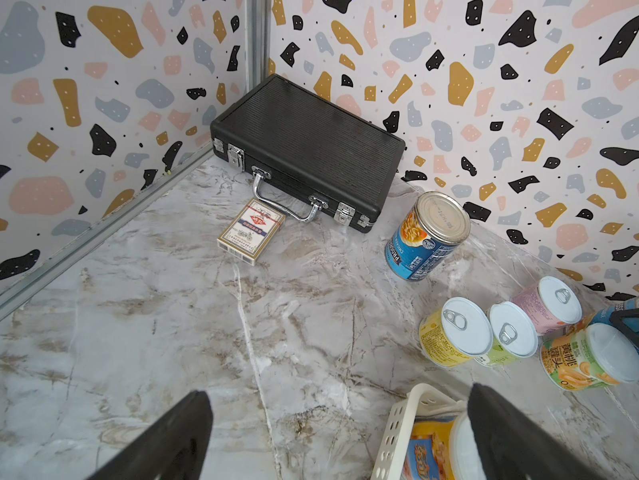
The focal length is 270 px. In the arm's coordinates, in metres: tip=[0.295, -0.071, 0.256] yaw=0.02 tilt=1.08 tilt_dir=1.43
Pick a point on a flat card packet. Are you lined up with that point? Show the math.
Flat card packet: pixel (251, 230)
Going straight down, the gripper lands at: (275, 429)
Gap right in the image ≈ -0.063 m
Gap up in the image ≈ 0.227 m
Image right, in the arm's axes = (cos(yaw), sin(yaw)) = (cos(0.02), sin(0.02)) = (1.000, 0.020)
Image up, in the arm's axes = (-sin(yaw), cos(yaw)) = (-0.020, 1.000)
Move = gap right * image right + gap up * image up = -0.063 * (1.000, 0.020) + 0.227 * (-0.020, 1.000) = (-0.068, 0.226) m
Goal = tip + move = (0.295, -0.071) + (-0.068, 0.226) = (0.227, 0.155) m
Length of the move = sqrt((-0.068)^2 + 0.226^2) = 0.236 m
Lined up (within 0.02 m)? 0.236 >= 0.02, so no
